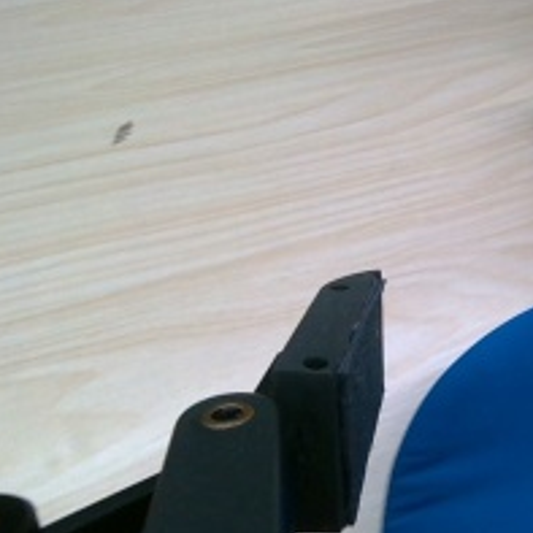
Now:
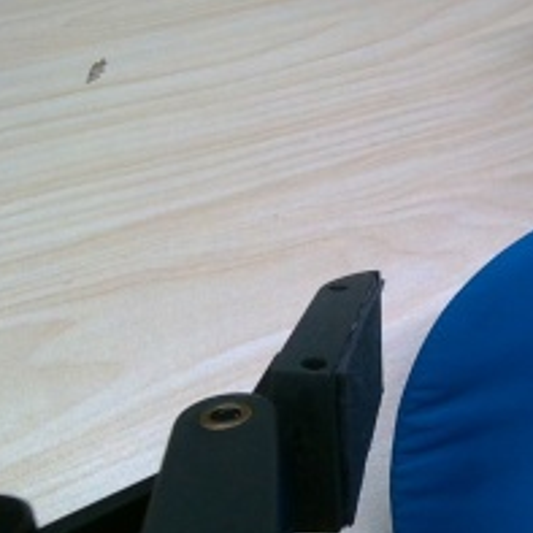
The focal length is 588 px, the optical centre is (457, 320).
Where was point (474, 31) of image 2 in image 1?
[471, 106]
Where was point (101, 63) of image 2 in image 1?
[127, 125]
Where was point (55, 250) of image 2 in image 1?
[81, 304]
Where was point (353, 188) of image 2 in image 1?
[355, 253]
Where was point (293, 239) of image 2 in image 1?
[300, 301]
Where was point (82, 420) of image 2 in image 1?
[103, 467]
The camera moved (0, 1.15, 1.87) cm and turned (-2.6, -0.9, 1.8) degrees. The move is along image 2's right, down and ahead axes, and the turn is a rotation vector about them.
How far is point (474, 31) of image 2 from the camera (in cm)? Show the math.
In image 1: (471, 106)
Lens distortion: small
Without the rotation = (471, 106) rotated by (2.6, 0.9, -1.8) degrees = (473, 75)
Parallax in y = 75 − 31 = 44 px
Pixels from centre = 75 − 320 = -245 px
Depth = (focal length × move down − pixels from centre × move ahead) ÷ parallax = (588 × 1.15 − (-245) × 1.87) ÷ 44 = (676.2 − (-458.15)) ÷ 44 = 1134.35 ÷ 44 = 25.8 cm
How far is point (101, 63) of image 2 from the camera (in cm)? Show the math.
In image 1: (127, 125)
Lens distortion: small
Without the rotation = (127, 125) rotated by (2.6, 0.9, -1.8) degrees = (128, 107)
Parallax in y = 107 − 63 = 44 px
Pixels from centre = 107 − 320 = -213 px
Depth = (focal length × move down − pixels from centre × move ahead) ÷ parallax = (588 × 1.15 − (-213) × 1.87) ÷ 44 = (676.2 − (-398.31)) ÷ 44 = 1074.51 ÷ 44 = 24.4 cm
